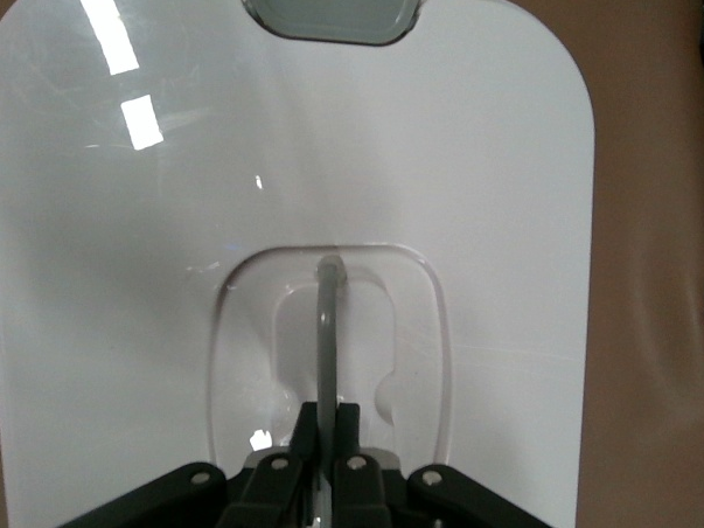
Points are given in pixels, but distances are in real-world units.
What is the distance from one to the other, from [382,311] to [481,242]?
0.05m

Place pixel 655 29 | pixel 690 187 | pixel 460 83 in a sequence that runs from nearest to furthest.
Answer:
pixel 460 83, pixel 655 29, pixel 690 187

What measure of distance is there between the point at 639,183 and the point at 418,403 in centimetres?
46.3

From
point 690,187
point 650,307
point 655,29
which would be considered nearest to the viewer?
point 655,29

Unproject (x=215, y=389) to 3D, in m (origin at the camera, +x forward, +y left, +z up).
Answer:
(0.174, 0.053, -0.049)

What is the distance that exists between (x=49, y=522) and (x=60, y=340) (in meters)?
0.07

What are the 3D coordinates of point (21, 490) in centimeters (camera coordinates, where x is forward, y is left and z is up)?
(15.9, 11.7, -8.0)

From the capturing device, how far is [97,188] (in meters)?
0.16

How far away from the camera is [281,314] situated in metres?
0.17

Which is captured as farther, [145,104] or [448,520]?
[145,104]

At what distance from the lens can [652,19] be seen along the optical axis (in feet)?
1.54

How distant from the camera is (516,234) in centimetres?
18.9

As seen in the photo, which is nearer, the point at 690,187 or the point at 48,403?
the point at 48,403

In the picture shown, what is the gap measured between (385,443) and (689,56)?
539 millimetres

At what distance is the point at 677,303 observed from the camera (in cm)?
54.1

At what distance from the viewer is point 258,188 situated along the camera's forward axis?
0.558 feet

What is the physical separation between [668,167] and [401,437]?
49.8 cm

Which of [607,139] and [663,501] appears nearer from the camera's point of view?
[607,139]

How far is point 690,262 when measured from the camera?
20.84 inches

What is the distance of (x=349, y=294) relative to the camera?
0.18 metres

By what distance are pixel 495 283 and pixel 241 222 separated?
0.349ft

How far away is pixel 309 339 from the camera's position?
0.17 metres

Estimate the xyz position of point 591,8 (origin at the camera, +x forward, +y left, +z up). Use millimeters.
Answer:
(466, -247, 264)
